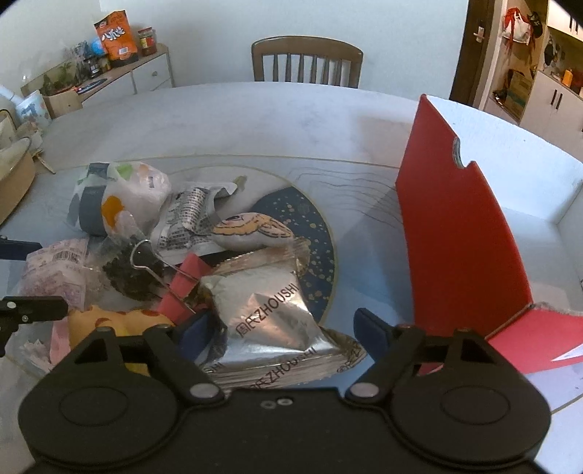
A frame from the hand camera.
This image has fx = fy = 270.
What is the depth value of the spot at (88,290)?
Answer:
I'd say 0.188 m.
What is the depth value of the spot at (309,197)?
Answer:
I'd say 0.261 m.
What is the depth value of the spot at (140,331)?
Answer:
I'd say 0.131 m.
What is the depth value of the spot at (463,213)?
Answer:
I'd say 0.128 m.
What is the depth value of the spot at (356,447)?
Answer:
I'd say 0.039 m.
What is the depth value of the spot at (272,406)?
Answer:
I'd say 0.052 m.
